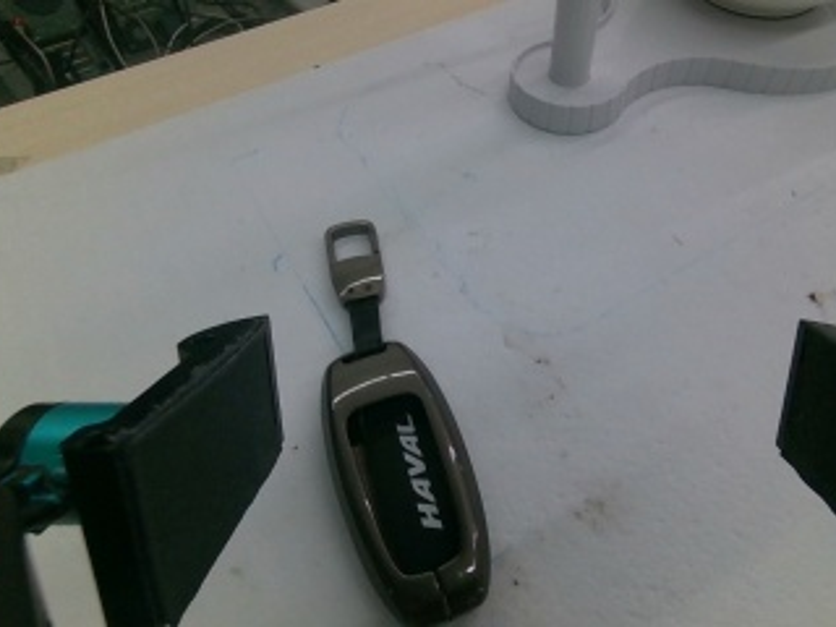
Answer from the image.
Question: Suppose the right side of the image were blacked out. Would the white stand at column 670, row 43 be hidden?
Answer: Yes.

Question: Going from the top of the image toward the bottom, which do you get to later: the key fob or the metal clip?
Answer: The key fob.

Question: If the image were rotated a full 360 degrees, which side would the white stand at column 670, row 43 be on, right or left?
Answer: Right.

